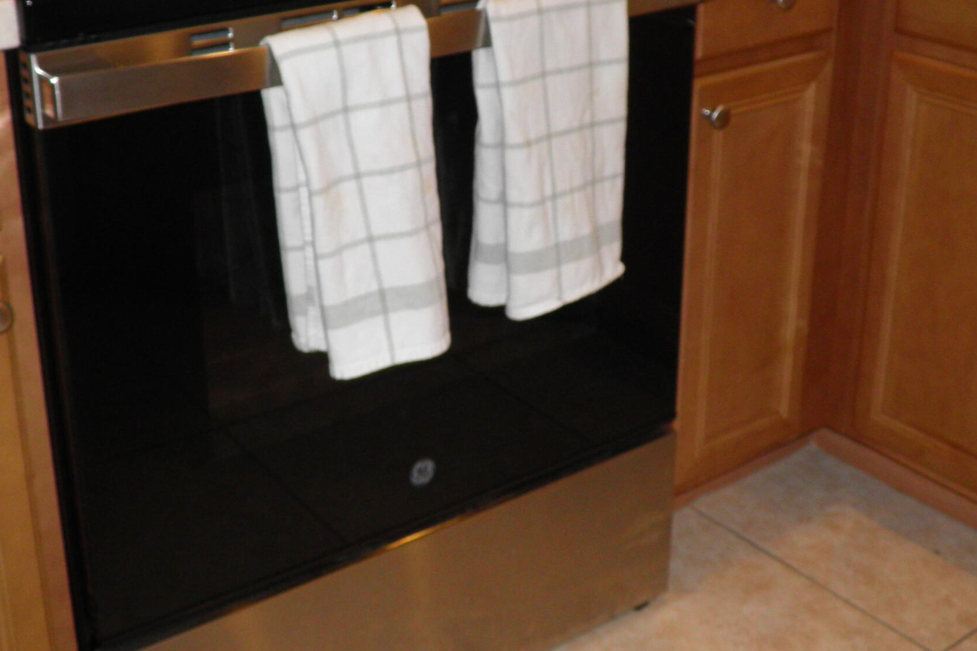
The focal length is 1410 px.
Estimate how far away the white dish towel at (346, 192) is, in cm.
134.3
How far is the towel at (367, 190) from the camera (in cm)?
134.3
